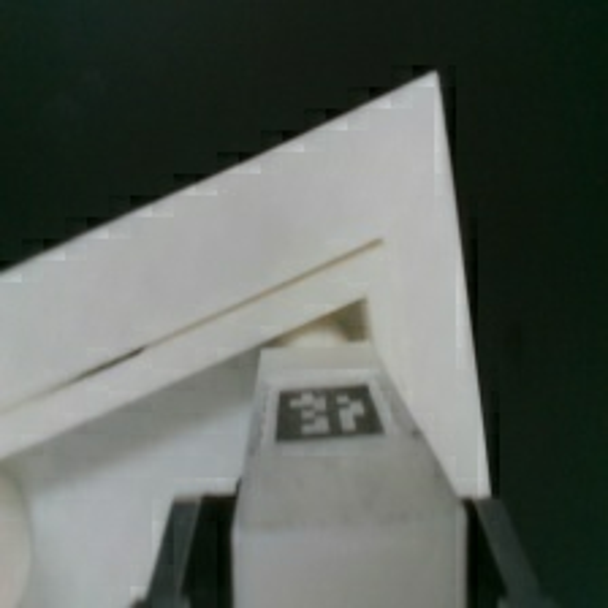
Which is nearest the camera out of the point at [28, 318] and the point at [9, 85]? Reply in plain English.
Answer: Of the point at [28, 318] and the point at [9, 85], the shallower in depth is the point at [28, 318].
Which is nearest the camera out of the point at [297, 169] and the point at [115, 495]? Reply in plain English.
Answer: Of the point at [297, 169] and the point at [115, 495], the shallower in depth is the point at [297, 169].
In this picture, how far from the camera is the point at [565, 259]? Reply in plain English.
Answer: From where the picture was taken, the point at [565, 259] is about 0.147 m away.
